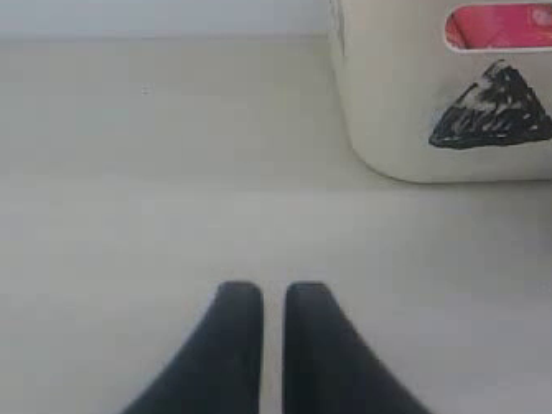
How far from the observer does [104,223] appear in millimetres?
458

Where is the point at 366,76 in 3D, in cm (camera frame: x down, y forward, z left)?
(-7.5, 46.0, -5.2)

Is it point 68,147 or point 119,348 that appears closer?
point 119,348

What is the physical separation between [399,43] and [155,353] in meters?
0.202

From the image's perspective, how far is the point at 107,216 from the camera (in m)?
0.462

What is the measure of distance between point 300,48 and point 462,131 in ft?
0.738

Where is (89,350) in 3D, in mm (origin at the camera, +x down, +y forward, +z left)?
(65, 379, 85)

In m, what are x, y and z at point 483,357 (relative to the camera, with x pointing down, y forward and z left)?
(0.067, 0.373, -0.094)

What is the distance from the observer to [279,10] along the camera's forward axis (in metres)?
0.658

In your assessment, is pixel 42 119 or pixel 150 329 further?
pixel 42 119

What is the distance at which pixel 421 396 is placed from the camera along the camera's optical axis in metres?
0.355

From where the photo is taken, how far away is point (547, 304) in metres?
0.401

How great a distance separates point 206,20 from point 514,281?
14.13 inches

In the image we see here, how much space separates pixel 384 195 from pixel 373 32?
9.9 cm

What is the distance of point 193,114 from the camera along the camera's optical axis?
55.9cm

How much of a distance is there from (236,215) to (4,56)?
0.289m

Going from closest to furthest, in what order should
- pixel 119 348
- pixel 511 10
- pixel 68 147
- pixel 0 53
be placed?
pixel 119 348
pixel 511 10
pixel 68 147
pixel 0 53

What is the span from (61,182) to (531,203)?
27.8 cm

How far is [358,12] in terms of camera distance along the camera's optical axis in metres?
0.440

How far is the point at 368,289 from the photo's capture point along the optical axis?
411 millimetres

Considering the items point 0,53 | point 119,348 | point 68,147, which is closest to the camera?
point 119,348

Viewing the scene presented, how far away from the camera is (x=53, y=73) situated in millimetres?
614

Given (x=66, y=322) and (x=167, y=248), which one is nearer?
(x=66, y=322)
